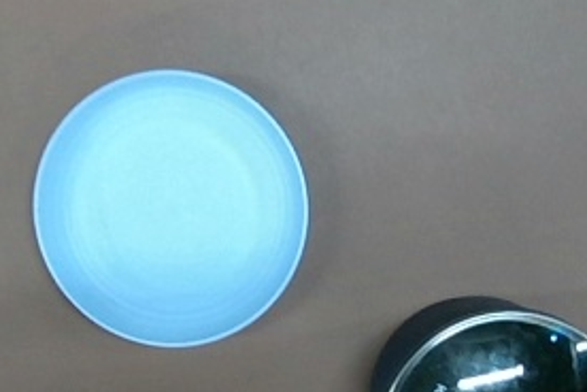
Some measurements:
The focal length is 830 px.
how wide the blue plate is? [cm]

I'd say 19.9 cm.

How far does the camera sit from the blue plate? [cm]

That's 61.6 cm.

